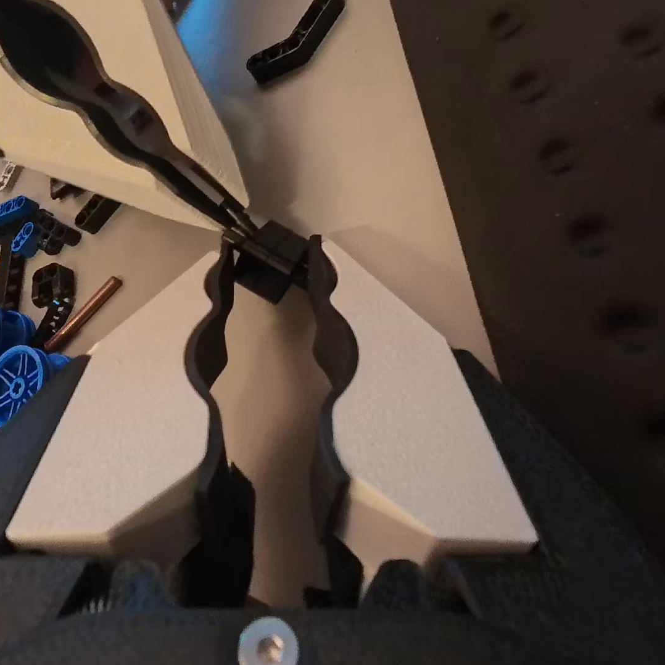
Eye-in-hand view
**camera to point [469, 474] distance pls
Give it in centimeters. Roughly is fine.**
8 cm.

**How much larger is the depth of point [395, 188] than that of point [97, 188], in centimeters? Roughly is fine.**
2 cm.

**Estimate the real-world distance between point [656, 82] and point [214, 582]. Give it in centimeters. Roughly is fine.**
17 cm.

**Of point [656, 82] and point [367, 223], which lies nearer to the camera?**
Point [656, 82].

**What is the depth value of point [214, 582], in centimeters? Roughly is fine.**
14 cm.

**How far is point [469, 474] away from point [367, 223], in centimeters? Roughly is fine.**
10 cm.

